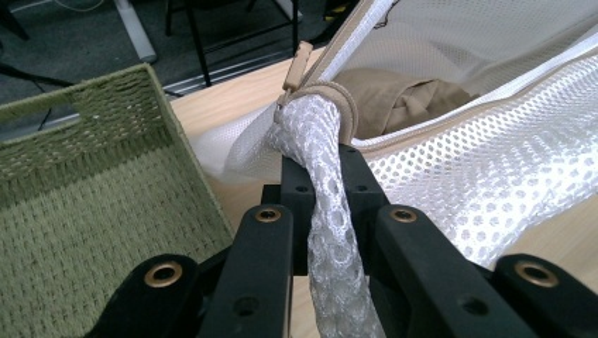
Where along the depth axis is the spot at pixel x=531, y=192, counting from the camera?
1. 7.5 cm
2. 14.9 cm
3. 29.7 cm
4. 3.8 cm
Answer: 2
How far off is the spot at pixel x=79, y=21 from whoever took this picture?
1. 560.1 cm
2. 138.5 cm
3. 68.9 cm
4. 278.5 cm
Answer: 2
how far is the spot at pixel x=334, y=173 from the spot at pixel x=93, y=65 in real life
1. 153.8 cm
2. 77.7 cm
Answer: 1
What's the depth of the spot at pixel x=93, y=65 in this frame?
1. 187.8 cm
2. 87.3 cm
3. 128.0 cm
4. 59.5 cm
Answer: 3
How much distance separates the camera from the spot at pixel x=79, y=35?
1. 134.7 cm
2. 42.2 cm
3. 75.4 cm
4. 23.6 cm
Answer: 1
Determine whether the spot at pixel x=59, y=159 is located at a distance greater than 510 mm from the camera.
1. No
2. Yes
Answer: 1
